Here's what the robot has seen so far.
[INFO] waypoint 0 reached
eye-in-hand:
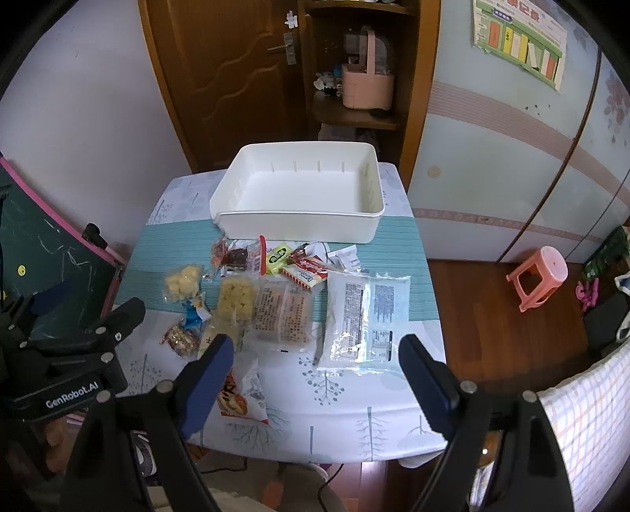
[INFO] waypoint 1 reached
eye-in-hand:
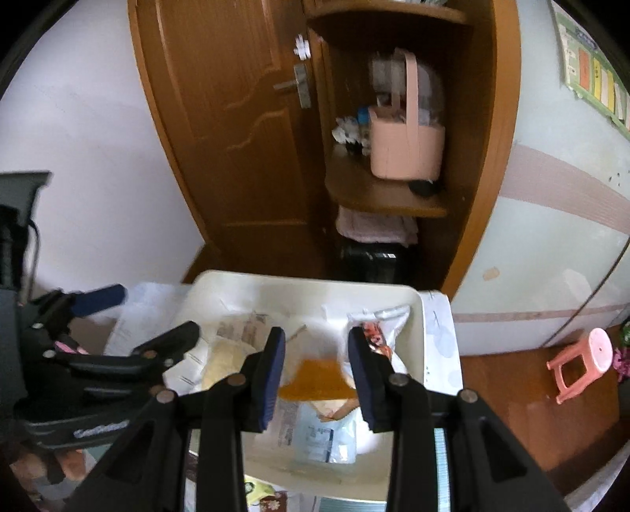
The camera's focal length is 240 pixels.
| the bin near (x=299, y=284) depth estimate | 31.1cm |
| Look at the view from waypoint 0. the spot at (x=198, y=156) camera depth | 135.7cm |
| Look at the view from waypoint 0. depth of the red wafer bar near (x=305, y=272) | 35.8cm |
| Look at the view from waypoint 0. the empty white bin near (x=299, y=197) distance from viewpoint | 51.1cm |
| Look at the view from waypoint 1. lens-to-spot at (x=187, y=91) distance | 75.4cm |
